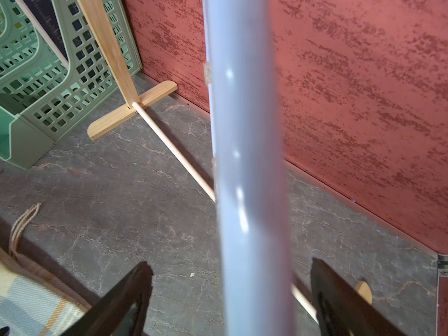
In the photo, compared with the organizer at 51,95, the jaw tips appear lower.
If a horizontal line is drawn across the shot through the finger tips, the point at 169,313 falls below it.
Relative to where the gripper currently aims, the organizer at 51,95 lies 320 mm left and 42 mm up.
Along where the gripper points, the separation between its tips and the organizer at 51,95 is 288 mm.
